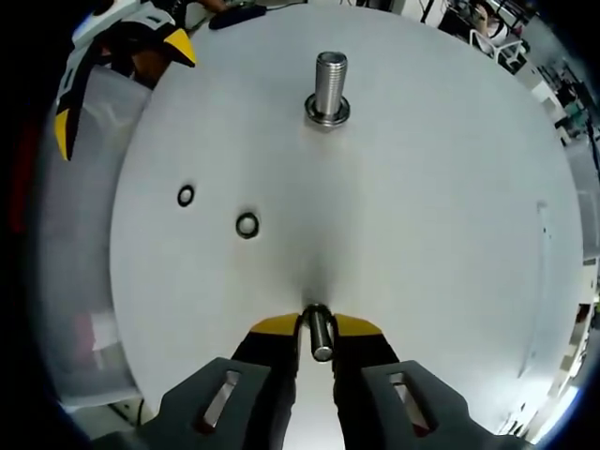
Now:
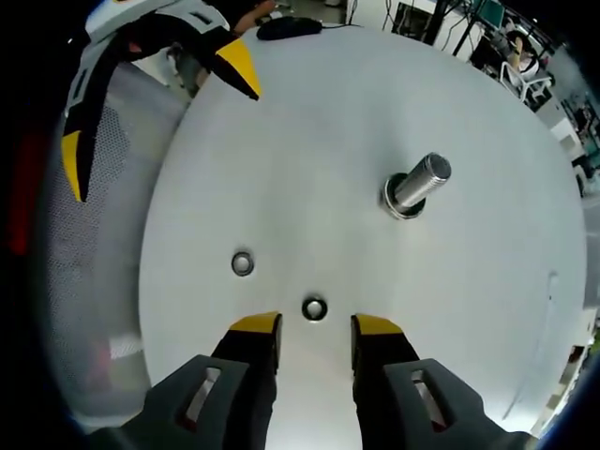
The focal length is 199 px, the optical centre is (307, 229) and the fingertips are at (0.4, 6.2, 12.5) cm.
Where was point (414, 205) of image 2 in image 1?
[337, 112]
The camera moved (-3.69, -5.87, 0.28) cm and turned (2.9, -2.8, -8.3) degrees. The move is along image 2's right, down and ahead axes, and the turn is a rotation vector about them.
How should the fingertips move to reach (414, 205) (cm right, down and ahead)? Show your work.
Match in image 1: (337, 112)
Lens distortion: too large to triangulate
Estimated depth ≈ 13.2 cm
Right of the camera ≈ 8.0 cm
Down from the camera ≈ -1.7 cm
Offset = (right, down, depth) - fingertips = (8.0, -1.7, 13.2) - (0.4, 6.2, 12.5) = (7.6, -7.9, 0.7) cm
Between the fingers? no
